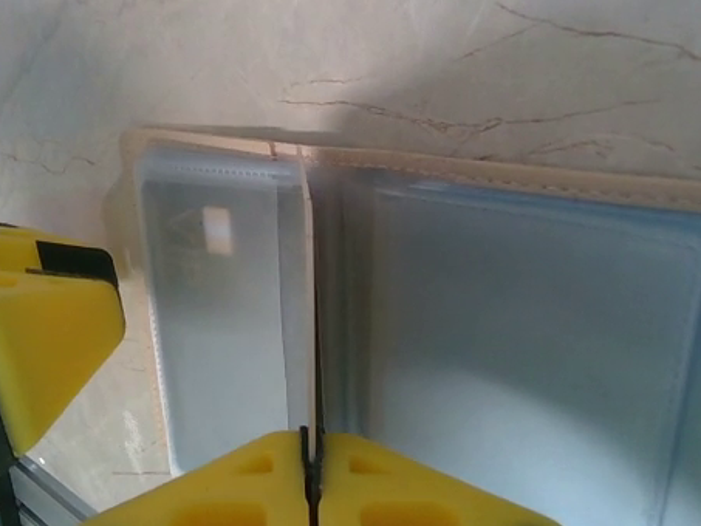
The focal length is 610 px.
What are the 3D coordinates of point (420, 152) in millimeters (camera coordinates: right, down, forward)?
(13, -21, 114)

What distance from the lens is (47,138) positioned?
193mm

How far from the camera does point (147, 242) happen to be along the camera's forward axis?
0.170 metres

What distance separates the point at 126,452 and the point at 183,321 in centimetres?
8.7

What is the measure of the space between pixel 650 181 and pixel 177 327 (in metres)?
0.124

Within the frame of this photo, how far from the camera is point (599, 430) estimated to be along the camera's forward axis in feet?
0.356

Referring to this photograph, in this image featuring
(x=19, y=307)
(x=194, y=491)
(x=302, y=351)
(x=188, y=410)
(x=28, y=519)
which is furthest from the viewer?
(x=28, y=519)

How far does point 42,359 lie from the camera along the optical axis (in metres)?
0.125

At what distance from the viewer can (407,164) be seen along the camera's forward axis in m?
0.117

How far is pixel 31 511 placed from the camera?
12.15 inches

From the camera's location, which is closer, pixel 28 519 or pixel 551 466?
pixel 551 466

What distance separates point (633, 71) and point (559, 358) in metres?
0.048

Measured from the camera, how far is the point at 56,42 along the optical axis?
17.4 cm

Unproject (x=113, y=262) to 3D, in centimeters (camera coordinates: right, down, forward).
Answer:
(-7.2, 0.0, 18.0)

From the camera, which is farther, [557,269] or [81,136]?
[81,136]

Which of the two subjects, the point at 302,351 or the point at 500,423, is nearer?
the point at 500,423

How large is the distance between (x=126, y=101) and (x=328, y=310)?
8.4 centimetres

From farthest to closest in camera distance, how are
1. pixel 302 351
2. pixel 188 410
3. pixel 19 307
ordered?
pixel 188 410, pixel 302 351, pixel 19 307

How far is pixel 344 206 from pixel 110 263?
9.0 cm

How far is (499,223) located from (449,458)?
5.2 cm

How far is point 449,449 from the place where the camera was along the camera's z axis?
0.129 m

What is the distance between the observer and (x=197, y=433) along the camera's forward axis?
7.00 inches

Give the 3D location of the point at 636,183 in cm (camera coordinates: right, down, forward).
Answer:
(4.3, -1.2, 9.5)
